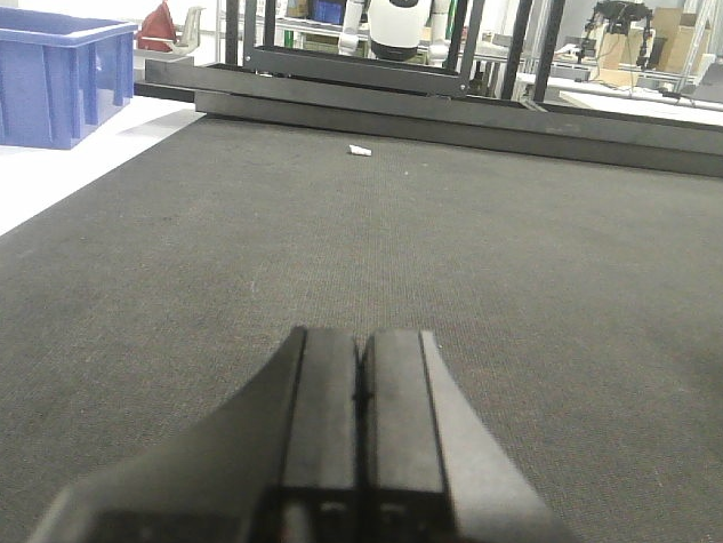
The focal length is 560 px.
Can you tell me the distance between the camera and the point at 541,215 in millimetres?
690

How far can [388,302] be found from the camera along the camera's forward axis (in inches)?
17.28

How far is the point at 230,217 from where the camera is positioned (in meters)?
0.558

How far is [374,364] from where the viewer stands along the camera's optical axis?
99mm

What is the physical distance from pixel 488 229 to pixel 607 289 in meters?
0.147

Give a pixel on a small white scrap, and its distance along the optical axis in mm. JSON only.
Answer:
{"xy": [360, 150], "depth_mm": 854}

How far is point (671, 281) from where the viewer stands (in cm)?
54.9

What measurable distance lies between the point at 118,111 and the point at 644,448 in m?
1.058

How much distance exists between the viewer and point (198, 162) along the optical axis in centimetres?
72.1

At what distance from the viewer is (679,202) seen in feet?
2.685

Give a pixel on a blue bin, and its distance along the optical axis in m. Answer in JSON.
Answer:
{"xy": [59, 84], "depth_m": 0.755}

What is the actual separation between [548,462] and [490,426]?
1.38 inches

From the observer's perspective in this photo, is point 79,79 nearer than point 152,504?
No

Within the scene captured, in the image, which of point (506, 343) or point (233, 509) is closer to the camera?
point (233, 509)

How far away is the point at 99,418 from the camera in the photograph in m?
0.285

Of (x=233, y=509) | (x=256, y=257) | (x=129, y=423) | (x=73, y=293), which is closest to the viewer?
(x=233, y=509)

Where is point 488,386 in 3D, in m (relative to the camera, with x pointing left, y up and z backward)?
(-0.078, -0.071, -0.354)

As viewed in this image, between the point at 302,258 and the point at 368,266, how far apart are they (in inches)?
2.30

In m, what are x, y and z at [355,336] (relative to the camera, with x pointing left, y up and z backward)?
(0.004, -0.044, -0.388)
